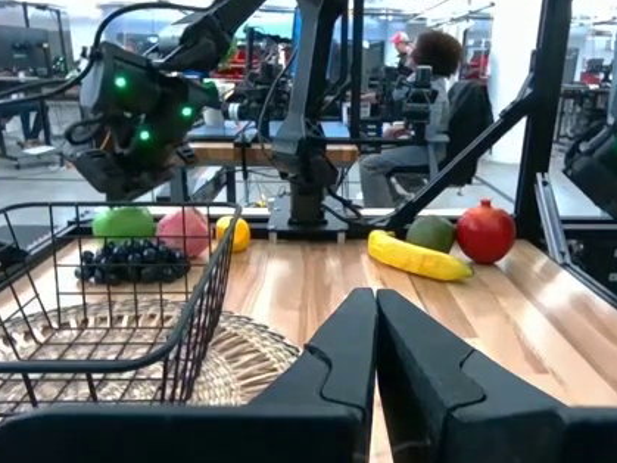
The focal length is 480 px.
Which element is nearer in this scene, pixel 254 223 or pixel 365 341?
pixel 365 341

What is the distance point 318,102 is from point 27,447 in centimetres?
65.6

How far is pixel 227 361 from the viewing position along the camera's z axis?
0.450 m

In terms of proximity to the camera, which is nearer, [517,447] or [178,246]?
[517,447]

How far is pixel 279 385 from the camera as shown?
0.207ft

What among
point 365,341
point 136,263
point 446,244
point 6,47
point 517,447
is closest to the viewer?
point 517,447

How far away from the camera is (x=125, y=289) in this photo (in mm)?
608

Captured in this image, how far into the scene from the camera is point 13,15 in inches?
187.22

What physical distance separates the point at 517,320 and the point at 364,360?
51.7cm

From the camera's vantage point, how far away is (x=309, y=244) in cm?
76.1

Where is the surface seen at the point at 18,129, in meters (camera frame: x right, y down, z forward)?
(-2.864, -1.015, 4.866)

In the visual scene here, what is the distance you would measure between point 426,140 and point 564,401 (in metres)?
1.403

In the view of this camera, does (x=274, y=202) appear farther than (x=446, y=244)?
Yes

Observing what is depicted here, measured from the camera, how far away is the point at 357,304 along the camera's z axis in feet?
0.304

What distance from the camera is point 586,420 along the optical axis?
33mm

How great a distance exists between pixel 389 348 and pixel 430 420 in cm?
2.2

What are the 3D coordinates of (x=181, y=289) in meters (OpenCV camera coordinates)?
(-0.157, 0.072, 0.605)

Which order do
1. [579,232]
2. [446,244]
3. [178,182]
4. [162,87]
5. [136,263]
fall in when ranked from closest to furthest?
1. [162,87]
2. [136,263]
3. [446,244]
4. [579,232]
5. [178,182]

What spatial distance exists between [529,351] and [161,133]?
1.518 ft

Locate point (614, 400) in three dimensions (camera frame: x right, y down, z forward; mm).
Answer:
(263, 145, 390)

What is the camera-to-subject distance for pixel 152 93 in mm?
536

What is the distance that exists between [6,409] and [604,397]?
494mm

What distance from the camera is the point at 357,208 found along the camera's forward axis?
79.8 cm
